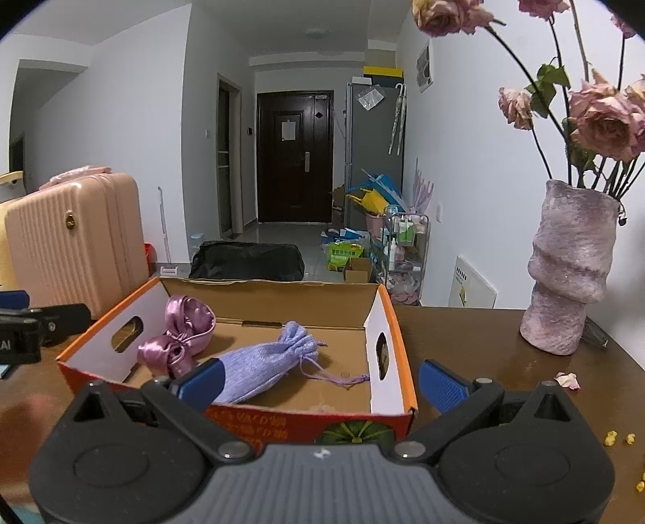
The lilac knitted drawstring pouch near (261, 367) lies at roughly 275 mm from the camera.
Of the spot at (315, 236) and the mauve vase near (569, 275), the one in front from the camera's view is the mauve vase near (569, 275).
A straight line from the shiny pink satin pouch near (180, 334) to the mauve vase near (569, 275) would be 501 mm long.
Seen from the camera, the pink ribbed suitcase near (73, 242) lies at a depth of 333 mm.
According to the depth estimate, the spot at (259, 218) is 4788 mm from the camera.
